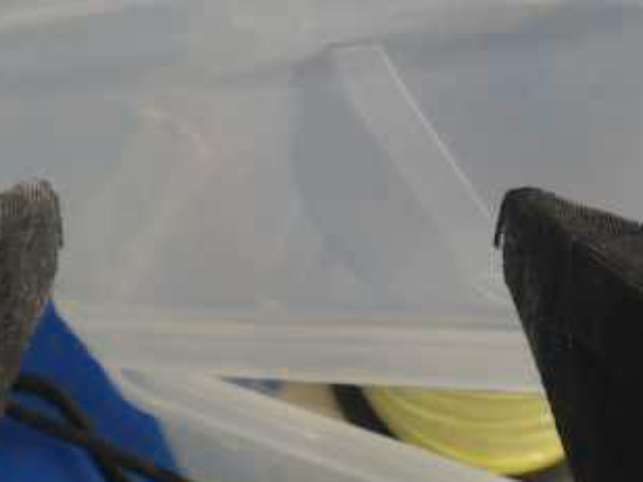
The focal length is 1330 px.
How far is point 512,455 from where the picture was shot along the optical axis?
0.28 m

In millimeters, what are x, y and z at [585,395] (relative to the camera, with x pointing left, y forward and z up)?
(-27, 141, -16)

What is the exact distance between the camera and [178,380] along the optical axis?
263 mm

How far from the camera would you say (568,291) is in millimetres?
141

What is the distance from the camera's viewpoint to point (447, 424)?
0.911 ft

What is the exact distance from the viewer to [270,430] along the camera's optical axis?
0.26 meters

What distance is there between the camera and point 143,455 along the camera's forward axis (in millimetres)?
323

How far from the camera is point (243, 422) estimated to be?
0.869 ft

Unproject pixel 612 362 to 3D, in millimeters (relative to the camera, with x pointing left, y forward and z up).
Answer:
(-28, 129, -11)

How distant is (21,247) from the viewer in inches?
5.87

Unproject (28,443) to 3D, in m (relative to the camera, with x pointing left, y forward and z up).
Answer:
(0.072, 0.327, -0.050)

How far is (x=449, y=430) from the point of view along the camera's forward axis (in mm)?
278
